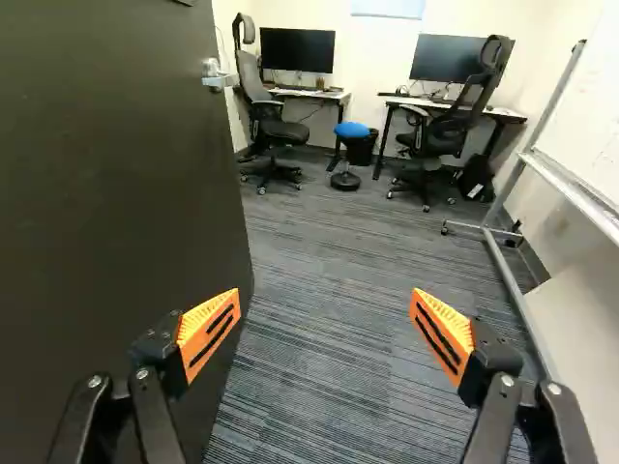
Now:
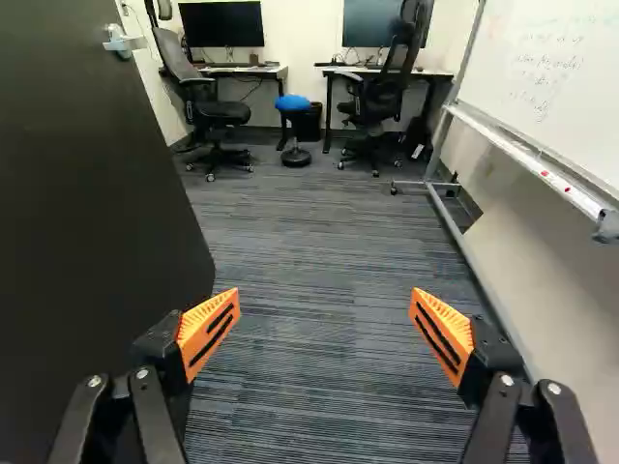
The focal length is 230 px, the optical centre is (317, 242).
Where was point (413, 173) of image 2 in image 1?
[468, 214]
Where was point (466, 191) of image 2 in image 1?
[530, 246]
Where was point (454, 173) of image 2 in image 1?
[516, 221]
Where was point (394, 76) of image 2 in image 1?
[462, 114]
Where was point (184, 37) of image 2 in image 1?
[259, 58]
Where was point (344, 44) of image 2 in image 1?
[411, 77]
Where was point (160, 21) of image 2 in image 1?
[242, 45]
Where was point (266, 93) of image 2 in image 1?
[326, 116]
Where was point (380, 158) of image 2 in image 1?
[433, 192]
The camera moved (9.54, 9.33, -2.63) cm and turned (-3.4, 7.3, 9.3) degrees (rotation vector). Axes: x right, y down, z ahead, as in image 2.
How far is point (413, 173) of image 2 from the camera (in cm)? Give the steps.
Same point in image 1: (468, 214)
Lens distortion: small
Corrected for the turn = (468, 214) rotated by (3.4, -7.3, -9.3) degrees = (424, 182)
Shift in x = 424 − 413 = 11 px
Pixels from centre = 424 − 317 = 107 px
Depth = (focal length × move right − pixels from centre × move ahead) / shift = (230 × 9.54 − 107 × (-2.63)) / 11 = (2194.2 − (-281.41)) / 11 = 2475.61 / 11 = 225.1 cm
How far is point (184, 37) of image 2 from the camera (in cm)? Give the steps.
Same point in image 1: (259, 58)
Lens distortion: small
Corrected for the turn = (259, 58) rotated by (3.4, -7.3, -9.3) degrees = (189, 40)
Shift in x = 189 − 184 = 5 px, too small to triangulate
Depth by eye ≈ 237.8 cm
